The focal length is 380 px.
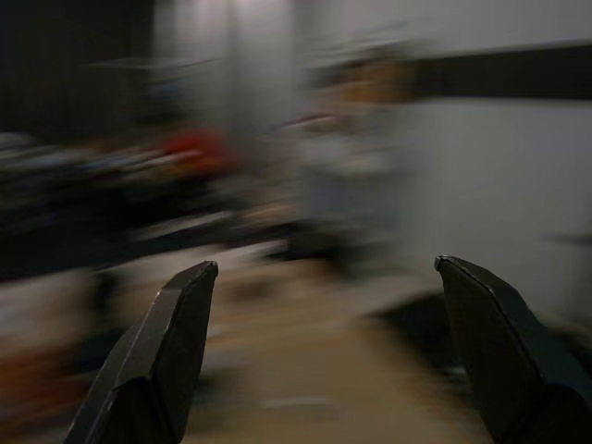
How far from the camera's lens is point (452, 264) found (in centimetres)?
9.7

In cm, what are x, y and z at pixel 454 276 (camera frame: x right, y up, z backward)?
(4.0, -1.5, -9.5)

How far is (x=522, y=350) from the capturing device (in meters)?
0.07

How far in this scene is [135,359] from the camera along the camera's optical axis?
6.8 cm

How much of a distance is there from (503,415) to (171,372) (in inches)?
2.54

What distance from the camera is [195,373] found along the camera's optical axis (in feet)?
0.28

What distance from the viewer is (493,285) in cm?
8.5

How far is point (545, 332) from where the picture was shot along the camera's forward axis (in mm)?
72

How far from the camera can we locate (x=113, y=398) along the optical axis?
6.1 centimetres

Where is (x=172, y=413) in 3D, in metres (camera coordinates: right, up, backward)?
(-0.023, -0.037, -0.070)

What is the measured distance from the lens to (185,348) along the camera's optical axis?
0.08m

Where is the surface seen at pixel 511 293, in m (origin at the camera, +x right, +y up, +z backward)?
(0.048, -0.017, -0.082)

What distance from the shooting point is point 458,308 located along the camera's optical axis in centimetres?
9.5
